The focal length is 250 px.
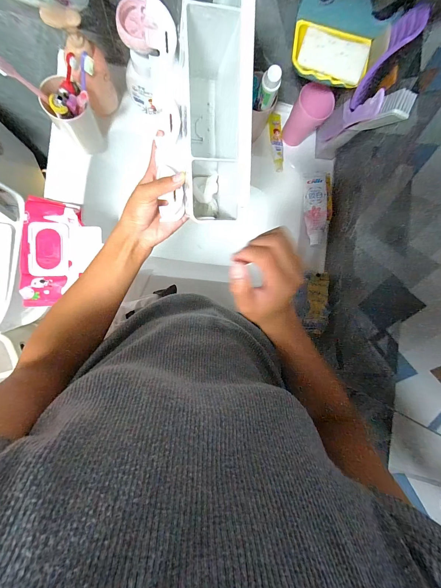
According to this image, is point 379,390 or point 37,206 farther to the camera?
point 37,206

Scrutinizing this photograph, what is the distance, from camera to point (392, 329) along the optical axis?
38.8cm

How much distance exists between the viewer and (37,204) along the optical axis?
46.3cm

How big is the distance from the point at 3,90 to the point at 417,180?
2.923 feet

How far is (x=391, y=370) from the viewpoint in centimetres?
38.2

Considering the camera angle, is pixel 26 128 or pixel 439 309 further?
pixel 26 128

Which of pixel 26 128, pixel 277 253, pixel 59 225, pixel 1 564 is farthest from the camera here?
pixel 26 128

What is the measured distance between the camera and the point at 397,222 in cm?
40.5

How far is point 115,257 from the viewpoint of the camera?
33.9 centimetres

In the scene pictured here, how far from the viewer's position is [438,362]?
1.039 feet

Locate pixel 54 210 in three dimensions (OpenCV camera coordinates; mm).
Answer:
(-303, -152, 463)

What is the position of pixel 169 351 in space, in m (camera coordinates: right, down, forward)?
(-0.060, 0.067, 0.298)

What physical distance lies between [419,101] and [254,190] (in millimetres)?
323

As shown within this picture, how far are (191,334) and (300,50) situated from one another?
458 mm

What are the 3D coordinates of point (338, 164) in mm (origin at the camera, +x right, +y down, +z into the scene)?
(265, -290, 568)

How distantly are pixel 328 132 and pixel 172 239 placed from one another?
413mm

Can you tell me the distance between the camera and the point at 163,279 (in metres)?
0.55

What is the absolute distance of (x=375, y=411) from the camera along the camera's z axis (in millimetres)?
399

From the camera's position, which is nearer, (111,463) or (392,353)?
(111,463)

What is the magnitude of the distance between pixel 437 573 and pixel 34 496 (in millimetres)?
246

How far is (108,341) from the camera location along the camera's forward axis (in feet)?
1.05

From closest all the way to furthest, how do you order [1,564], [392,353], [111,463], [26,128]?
[1,564], [111,463], [392,353], [26,128]

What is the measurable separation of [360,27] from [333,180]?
0.24 m
